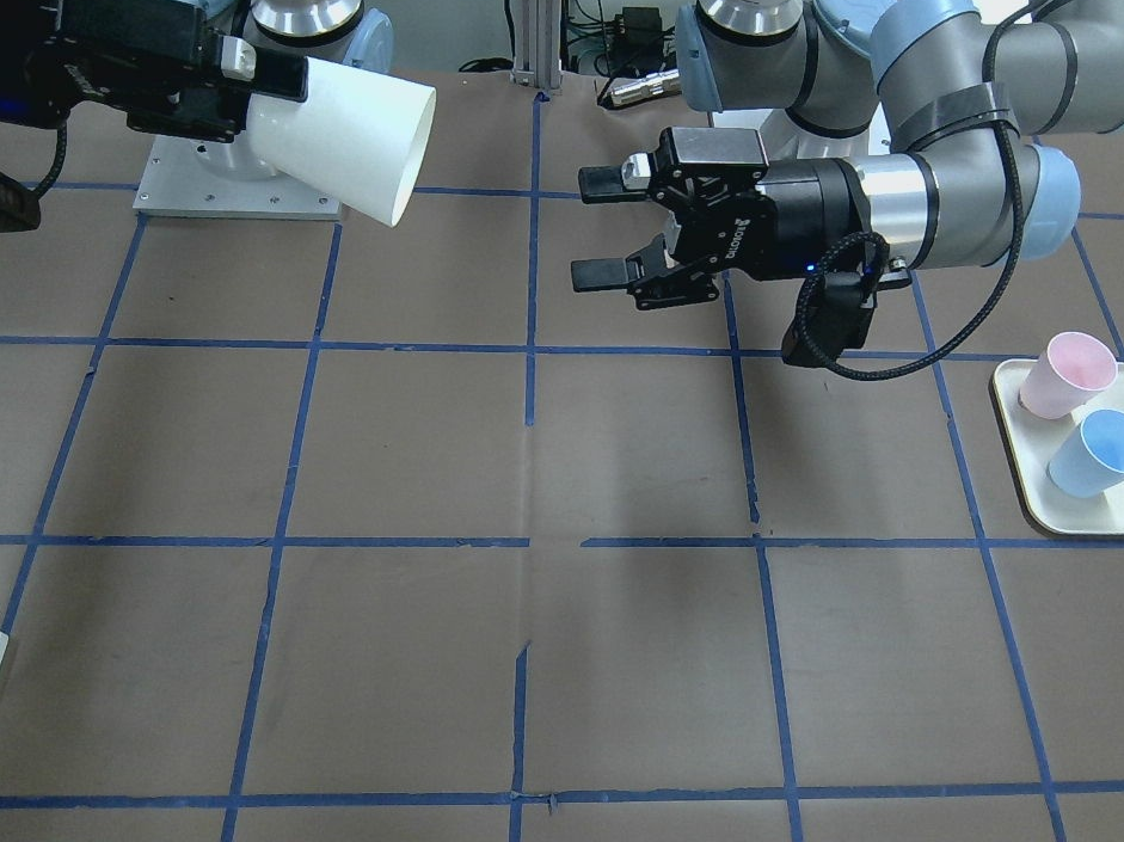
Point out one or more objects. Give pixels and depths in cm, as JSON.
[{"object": "silver metal cylinder", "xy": [656, 85], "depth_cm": 118.0}, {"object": "pink plastic cup", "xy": [1072, 368], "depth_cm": 93.9}, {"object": "aluminium frame post", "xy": [538, 63], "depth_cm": 116.1}, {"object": "blue cup on tray", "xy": [1109, 448], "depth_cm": 89.5}]
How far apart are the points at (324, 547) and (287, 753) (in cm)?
19.5
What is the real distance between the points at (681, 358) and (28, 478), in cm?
71.1
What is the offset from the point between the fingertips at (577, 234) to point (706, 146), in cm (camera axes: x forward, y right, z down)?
-5.6, 7.4, -3.7
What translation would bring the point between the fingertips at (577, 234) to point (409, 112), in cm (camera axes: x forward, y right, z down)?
-9.2, -8.6, -4.3
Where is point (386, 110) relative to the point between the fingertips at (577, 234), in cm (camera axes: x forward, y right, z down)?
-9.4, -9.7, -4.4
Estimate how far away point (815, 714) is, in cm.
78.0
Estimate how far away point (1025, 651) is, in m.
0.820
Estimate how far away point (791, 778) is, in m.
0.752
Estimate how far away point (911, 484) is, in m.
0.906
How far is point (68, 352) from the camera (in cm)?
94.1
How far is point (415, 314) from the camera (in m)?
0.987
